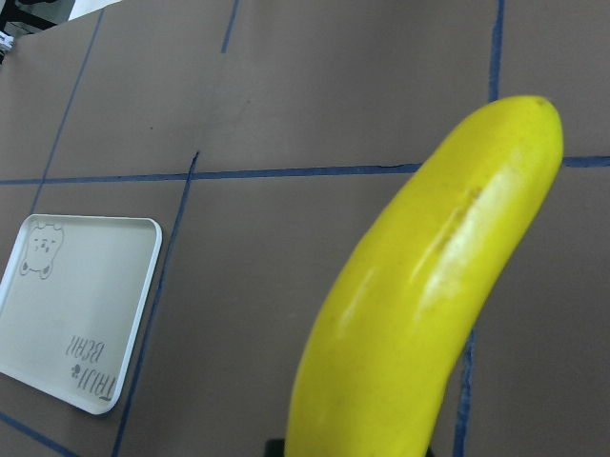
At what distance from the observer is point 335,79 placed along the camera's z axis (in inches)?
21.65

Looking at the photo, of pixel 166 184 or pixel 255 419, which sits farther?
pixel 166 184

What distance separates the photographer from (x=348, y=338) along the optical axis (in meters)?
0.12

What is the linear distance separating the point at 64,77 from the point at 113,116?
10.25 inches

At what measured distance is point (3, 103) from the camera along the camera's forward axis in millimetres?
1067

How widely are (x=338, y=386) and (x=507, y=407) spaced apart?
298 mm

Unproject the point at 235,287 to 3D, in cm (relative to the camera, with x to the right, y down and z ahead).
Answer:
(-8.4, 7.2, 53.0)

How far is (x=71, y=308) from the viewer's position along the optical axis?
67.5 cm

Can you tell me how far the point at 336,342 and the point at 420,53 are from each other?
0.46 m

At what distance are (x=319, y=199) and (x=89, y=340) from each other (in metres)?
0.40

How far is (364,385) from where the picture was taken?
0.11 m

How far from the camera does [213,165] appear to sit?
61.5 cm

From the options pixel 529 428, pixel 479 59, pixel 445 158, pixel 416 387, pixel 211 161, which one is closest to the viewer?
pixel 416 387

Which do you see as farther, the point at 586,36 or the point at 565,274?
the point at 586,36

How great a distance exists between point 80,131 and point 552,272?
2.679 ft

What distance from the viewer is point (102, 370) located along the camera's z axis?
599mm

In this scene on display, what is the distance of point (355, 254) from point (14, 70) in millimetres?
1277

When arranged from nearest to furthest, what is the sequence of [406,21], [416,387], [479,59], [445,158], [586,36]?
1. [416,387]
2. [445,158]
3. [586,36]
4. [479,59]
5. [406,21]

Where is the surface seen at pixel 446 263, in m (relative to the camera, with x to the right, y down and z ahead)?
(0.038, 0.010, 0.119)

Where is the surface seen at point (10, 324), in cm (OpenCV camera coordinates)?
(-50.1, 16.5, 74.6)

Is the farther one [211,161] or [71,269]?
[71,269]

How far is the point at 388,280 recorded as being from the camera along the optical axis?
120 millimetres

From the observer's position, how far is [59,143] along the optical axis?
0.86 meters
